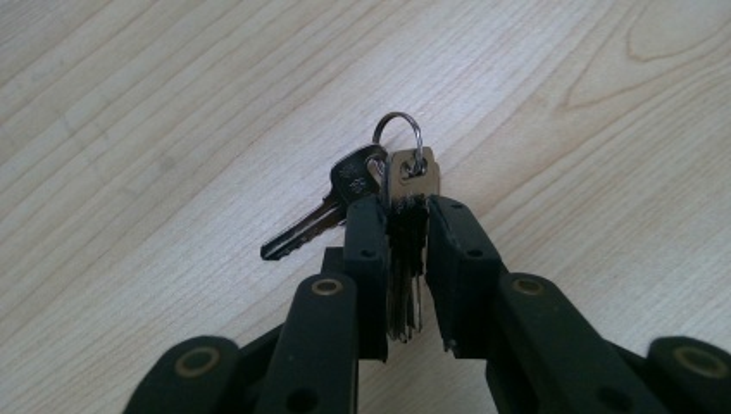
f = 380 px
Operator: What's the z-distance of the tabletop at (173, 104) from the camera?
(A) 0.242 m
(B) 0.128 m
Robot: B
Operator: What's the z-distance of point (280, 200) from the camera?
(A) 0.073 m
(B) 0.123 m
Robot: B
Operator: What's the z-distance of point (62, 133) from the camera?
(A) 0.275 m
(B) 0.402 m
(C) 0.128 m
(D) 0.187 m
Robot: C
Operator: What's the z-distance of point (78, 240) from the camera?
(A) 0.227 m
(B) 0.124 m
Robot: B
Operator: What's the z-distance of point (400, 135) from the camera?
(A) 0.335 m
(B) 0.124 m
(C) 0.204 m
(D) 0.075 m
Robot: B
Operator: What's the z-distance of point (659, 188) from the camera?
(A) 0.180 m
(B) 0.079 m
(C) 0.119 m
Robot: C
